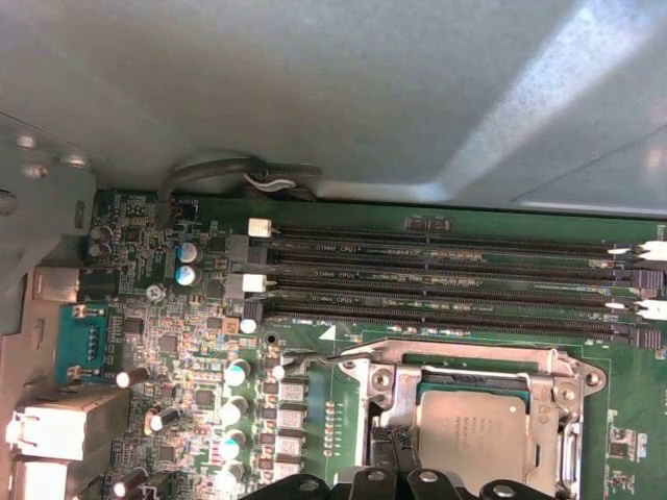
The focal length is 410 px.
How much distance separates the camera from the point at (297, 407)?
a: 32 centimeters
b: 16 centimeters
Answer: b
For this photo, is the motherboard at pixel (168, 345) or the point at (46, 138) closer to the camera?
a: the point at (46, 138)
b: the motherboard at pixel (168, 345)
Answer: a
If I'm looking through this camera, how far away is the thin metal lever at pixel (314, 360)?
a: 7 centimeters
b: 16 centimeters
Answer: b
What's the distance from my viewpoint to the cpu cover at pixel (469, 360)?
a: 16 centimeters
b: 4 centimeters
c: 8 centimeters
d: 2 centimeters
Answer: a
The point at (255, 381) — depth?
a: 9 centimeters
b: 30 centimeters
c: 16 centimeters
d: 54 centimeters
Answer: c
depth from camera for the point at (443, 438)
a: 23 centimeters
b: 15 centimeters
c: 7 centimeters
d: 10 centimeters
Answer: b
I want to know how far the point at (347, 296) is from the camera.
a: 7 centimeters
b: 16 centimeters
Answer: b
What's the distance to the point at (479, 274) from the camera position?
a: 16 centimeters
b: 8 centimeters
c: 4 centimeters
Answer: a
